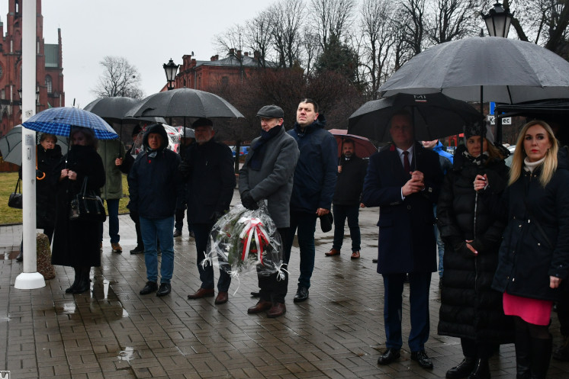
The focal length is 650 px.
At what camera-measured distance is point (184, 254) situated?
35.1ft

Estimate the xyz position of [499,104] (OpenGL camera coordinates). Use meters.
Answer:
(1.94, 0.76, -5.86)

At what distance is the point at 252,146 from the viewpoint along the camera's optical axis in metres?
6.74

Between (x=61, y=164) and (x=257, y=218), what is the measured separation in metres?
3.12

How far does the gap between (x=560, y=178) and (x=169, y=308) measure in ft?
14.3

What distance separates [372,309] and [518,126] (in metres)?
45.6

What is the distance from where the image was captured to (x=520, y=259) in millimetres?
4396

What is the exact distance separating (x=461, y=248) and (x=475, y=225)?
23 cm

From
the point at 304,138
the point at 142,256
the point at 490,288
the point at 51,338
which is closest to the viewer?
the point at 490,288

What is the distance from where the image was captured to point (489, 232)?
15.6 feet

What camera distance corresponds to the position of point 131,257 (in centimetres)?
1025

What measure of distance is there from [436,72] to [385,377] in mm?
2344

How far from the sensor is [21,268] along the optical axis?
944 centimetres

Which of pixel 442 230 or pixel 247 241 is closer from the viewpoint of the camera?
pixel 442 230

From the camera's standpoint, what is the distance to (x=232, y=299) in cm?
751

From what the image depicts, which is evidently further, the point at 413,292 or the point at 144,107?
the point at 144,107

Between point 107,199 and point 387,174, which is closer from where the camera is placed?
point 387,174

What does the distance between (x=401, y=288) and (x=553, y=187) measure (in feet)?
5.34

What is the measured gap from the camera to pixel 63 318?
663cm

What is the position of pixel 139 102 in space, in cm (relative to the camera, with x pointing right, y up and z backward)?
(-204, 122, -906)

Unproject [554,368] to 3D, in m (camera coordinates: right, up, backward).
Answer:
(2.18, -1.45, -5.36)

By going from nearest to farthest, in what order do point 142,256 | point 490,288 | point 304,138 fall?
point 490,288 → point 304,138 → point 142,256

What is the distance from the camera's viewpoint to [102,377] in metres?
4.95
